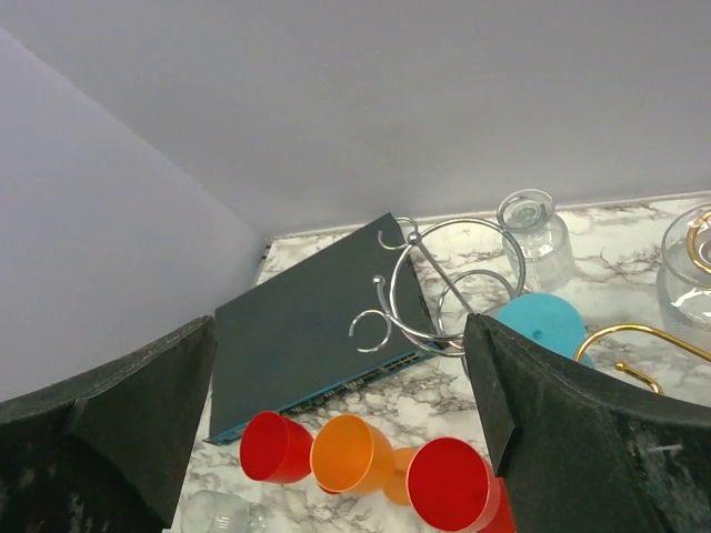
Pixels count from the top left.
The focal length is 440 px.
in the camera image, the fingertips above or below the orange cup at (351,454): above
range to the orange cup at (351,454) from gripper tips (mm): 447
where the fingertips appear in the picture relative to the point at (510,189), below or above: below
